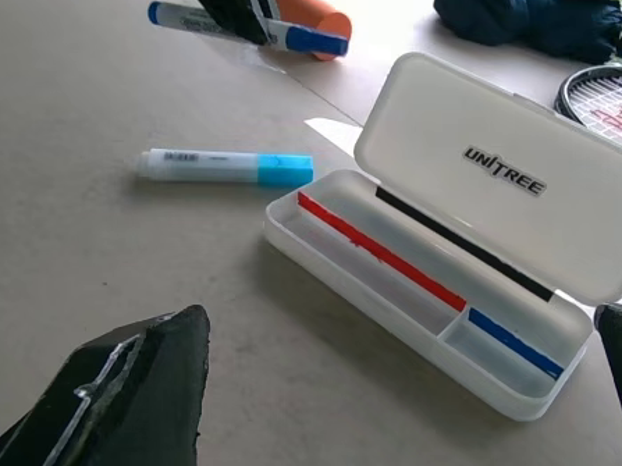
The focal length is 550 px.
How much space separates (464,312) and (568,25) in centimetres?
46.1

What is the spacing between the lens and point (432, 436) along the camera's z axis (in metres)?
0.24

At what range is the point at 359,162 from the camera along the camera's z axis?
369mm

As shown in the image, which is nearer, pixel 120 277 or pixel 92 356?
pixel 92 356

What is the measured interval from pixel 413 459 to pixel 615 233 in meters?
0.17

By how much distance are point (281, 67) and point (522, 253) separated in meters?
0.28

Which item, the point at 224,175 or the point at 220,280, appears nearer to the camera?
the point at 220,280

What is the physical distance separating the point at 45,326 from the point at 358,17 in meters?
0.48

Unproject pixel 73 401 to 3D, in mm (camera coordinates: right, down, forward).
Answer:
(-28, 20, 65)

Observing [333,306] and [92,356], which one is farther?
[333,306]

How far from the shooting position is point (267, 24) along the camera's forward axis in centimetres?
30.4

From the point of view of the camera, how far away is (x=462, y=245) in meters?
0.34

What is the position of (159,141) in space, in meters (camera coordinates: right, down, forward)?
(-0.106, -0.064, 0.397)

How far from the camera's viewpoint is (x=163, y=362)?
77 mm

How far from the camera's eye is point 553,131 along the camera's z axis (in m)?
0.31

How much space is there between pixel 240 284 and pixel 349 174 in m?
0.12

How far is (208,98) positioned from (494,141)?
0.23 meters

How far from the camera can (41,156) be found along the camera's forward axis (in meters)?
0.37

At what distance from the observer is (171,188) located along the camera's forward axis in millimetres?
357

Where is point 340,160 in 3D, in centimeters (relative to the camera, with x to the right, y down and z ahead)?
(2.2, -5.2, 40.1)

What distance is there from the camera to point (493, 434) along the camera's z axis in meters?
0.24

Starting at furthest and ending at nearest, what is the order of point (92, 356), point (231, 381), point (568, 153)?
point (568, 153) → point (231, 381) → point (92, 356)

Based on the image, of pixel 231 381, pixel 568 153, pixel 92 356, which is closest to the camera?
pixel 92 356
